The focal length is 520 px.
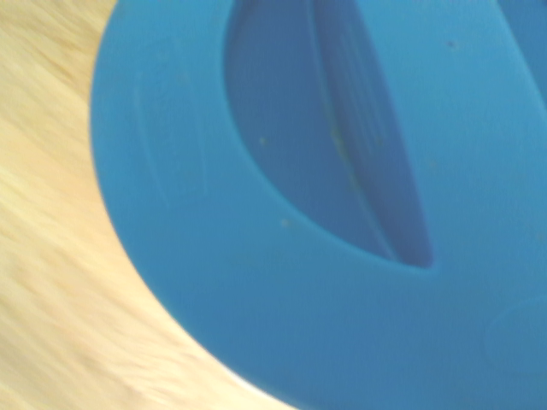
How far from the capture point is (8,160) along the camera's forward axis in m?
0.435

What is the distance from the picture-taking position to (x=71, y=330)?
0.439m

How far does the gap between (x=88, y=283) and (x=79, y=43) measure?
0.670 feet

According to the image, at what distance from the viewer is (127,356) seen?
0.446 m

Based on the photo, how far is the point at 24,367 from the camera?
0.434 metres

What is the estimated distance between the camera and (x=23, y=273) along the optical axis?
0.434m

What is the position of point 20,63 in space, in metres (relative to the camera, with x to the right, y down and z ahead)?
(-0.212, -0.114, 0.436)

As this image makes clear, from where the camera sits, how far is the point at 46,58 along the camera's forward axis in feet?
1.447

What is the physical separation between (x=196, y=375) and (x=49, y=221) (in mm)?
182

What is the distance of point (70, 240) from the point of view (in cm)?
44.1

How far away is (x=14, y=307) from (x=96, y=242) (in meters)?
0.084

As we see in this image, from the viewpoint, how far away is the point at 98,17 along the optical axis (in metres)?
0.451

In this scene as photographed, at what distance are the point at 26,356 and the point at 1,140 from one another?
18.1 centimetres

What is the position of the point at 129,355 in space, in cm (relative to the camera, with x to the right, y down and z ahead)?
(-12.4, 13.3, 44.6)

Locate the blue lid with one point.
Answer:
[342, 214]
